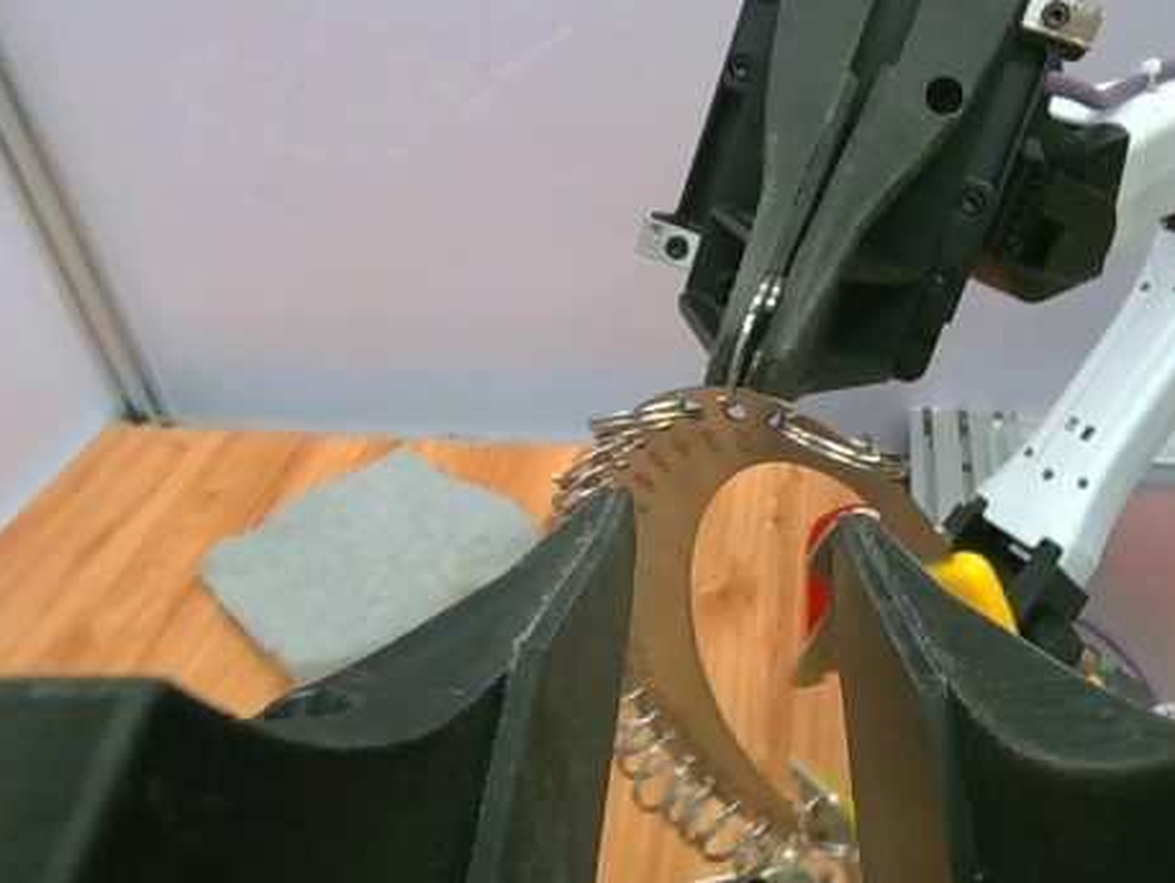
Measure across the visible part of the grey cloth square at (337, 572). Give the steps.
Real size ≈ 19.0 cm
Edges: (244, 628), (480, 487)
Apparent size = √((480 - 244)² + (628 - 487)²) = 275 px
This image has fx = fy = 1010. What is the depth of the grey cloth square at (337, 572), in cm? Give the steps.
Distance = focal length · real size / apparent size = 1010 · 19.0 / 275 = 69.8 cm
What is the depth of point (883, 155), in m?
0.192
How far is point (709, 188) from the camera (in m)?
0.247
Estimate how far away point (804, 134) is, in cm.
19.3
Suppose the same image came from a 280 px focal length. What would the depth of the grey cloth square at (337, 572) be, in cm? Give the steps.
Distance = focal length · real size / apparent size = 280 · 19.0 / 275 = 19.3 cm
